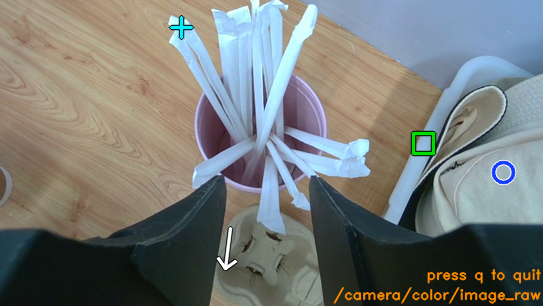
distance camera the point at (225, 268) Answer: roughly 29.6 centimeters
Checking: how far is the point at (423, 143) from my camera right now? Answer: roughly 27.5 centimeters
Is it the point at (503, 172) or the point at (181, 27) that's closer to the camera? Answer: the point at (181, 27)
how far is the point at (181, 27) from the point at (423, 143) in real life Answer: roughly 24.7 centimeters
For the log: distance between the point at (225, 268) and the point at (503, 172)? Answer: roughly 26.7 centimeters
